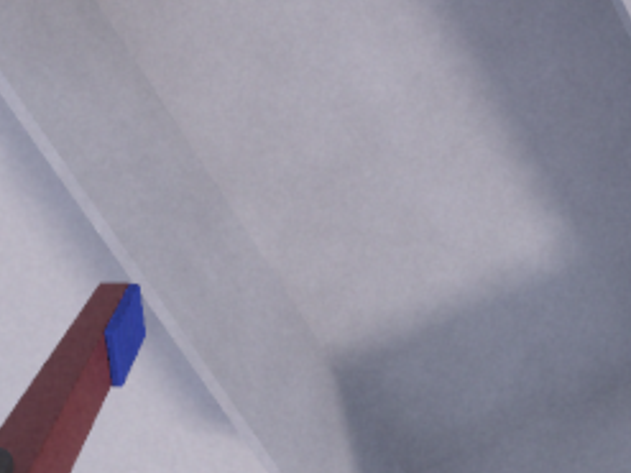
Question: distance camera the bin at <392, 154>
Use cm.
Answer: It's roughly 36.2 cm from the lens.

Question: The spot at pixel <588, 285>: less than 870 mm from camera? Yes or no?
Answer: yes

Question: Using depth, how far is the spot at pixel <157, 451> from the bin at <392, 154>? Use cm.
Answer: Around 17.4 cm.

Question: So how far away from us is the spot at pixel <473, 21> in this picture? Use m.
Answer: Close to 0.336 m.

